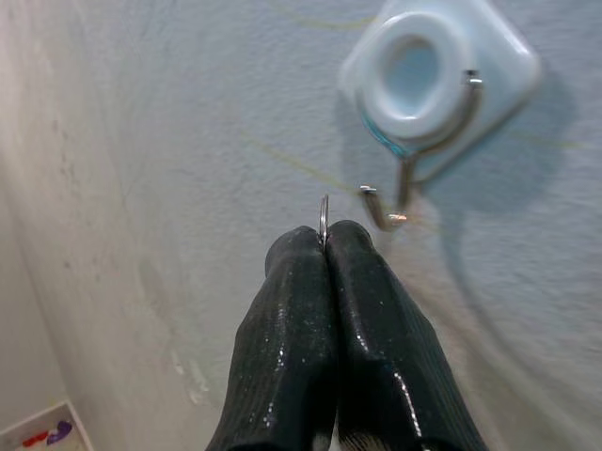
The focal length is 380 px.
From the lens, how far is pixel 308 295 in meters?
0.067

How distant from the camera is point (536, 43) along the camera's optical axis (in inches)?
3.09

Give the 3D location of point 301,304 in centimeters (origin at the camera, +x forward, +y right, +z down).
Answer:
(6.5, 0.0, 1.4)

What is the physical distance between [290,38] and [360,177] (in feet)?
0.177

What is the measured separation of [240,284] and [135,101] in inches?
5.36

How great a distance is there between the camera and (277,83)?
13.9cm

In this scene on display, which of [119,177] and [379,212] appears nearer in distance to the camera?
[379,212]

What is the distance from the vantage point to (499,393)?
10.5 centimetres

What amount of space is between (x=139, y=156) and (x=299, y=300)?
22.7 cm

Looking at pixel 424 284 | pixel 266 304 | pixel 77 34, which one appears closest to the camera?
pixel 266 304

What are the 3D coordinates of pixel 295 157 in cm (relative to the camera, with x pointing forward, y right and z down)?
(14.2, -0.2, -2.4)

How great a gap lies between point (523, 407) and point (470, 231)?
4.9 centimetres

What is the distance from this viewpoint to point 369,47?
100 mm

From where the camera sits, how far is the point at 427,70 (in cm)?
8.9

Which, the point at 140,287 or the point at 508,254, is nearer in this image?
the point at 508,254

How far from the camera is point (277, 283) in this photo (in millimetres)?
71

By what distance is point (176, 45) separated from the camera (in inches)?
7.27
